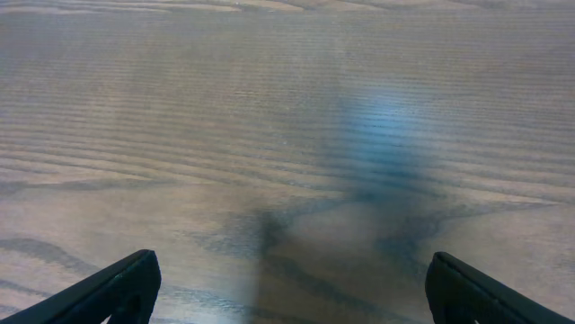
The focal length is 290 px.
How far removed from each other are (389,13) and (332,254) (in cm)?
22.1

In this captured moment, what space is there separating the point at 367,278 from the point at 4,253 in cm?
24.4

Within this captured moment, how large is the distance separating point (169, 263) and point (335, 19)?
0.801 ft

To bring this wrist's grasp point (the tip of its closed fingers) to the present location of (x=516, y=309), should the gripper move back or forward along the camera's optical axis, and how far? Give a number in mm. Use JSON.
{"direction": "back", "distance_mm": 36}

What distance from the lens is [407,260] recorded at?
6.83 inches

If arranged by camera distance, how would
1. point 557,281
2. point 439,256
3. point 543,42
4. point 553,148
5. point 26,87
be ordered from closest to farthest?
point 439,256 → point 557,281 → point 553,148 → point 543,42 → point 26,87

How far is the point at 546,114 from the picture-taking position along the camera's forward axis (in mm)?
206

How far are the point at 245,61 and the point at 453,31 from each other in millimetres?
181

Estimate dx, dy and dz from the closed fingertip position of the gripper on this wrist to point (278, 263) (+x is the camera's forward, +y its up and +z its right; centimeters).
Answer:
(8.5, -2.8, -0.6)

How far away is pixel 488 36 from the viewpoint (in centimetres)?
24.2

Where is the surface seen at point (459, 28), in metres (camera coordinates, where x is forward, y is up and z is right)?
(0.249, 0.116, 0.147)

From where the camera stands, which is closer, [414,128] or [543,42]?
[414,128]

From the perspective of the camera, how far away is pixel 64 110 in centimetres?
25.1

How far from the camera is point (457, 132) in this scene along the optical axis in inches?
8.12

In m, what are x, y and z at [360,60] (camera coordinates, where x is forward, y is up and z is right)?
(0.244, 0.085, 0.059)

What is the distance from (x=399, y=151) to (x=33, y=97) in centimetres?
31.8

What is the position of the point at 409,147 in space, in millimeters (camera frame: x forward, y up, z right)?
(205, 11, 84)

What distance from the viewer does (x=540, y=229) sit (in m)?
0.17

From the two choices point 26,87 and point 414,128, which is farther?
point 26,87

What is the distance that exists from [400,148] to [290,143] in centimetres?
7.8

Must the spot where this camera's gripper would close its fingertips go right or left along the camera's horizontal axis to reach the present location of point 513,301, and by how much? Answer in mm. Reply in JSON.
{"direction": "right", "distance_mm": 49}

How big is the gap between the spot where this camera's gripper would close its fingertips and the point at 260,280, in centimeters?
9.1

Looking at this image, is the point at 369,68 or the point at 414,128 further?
the point at 369,68

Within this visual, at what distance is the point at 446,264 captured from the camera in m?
0.08

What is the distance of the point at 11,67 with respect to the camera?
281mm

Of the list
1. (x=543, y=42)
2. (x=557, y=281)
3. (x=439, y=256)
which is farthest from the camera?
(x=543, y=42)

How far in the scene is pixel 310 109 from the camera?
22.7 cm
